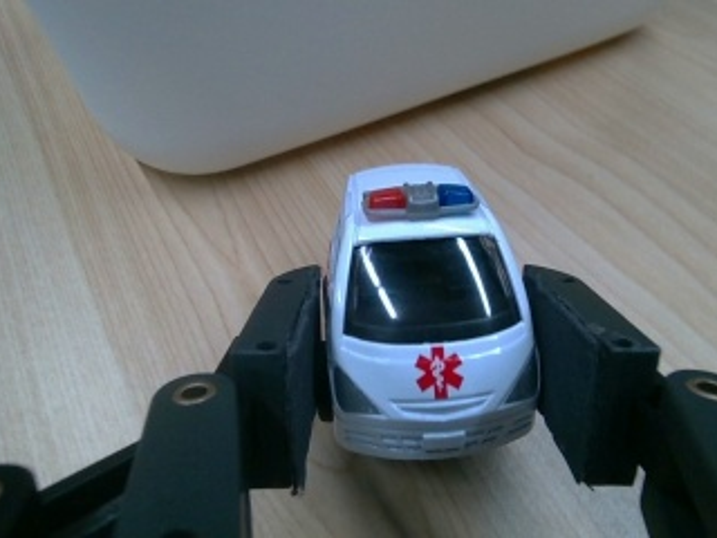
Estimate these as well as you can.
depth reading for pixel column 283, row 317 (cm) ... 8.1
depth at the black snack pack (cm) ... Black snack pack not visible
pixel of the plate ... Can't see any plate
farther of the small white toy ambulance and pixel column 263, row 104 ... pixel column 263, row 104
